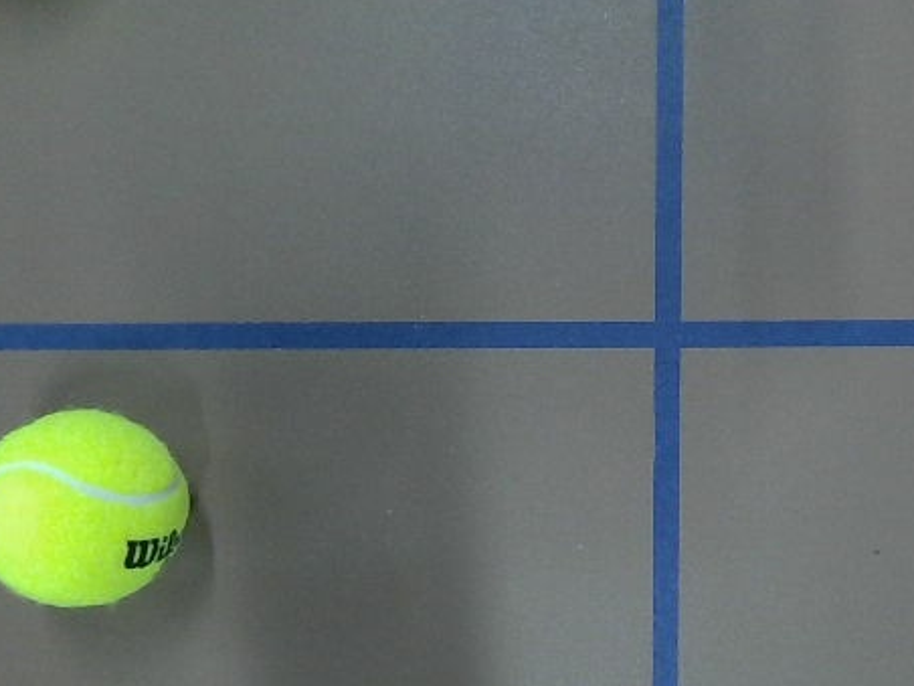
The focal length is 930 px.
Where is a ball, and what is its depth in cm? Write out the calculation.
Location: (77, 498)
Edges: (34, 422), (122, 598)
Size in the image = sqrt((122 - 34)^2 + (598 - 422)^2) = 197 px
Physical size ≈ 6.4 cm
Distance from the camera = focal length * physical size / size in the image = 930 * 6.4 / 197 = 30.2 cm
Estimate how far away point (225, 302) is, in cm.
35.6
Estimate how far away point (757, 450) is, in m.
0.359
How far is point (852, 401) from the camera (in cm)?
35.8
